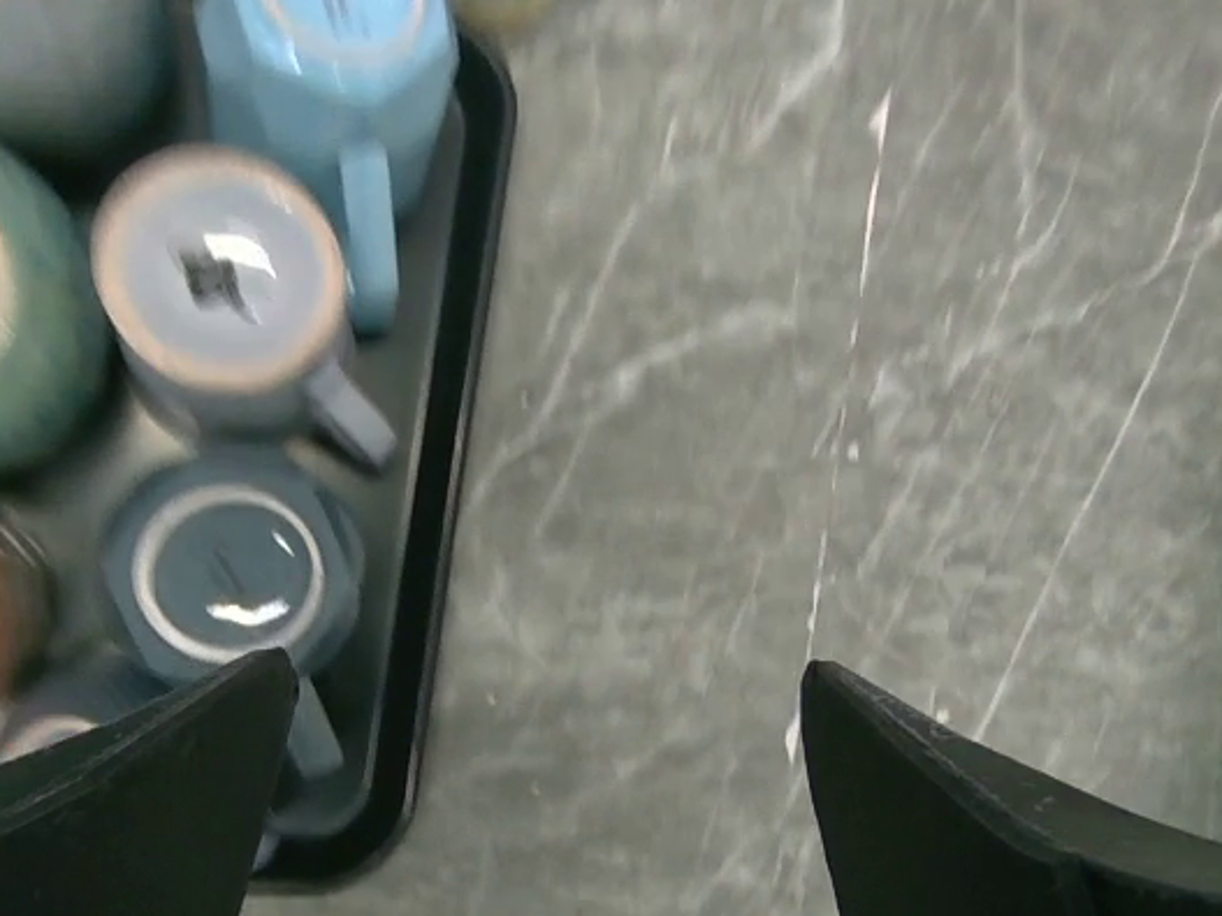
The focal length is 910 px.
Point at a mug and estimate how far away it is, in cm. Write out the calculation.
Position in the image: (219, 265)
Opposite edges: (183, 147), (267, 434)
Span in pixels = sqrt((267 - 183)^2 + (434 - 147)^2) = 299 px
Real span ≈ 8.8 cm
Depth = focal length * real span / span in pixels = 910 * 8.8 / 299 = 26.8 cm
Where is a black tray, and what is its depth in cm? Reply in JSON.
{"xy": [420, 372], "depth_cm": 36.6}
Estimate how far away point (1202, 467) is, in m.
0.51
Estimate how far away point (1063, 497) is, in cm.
48.0
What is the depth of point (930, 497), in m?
0.45
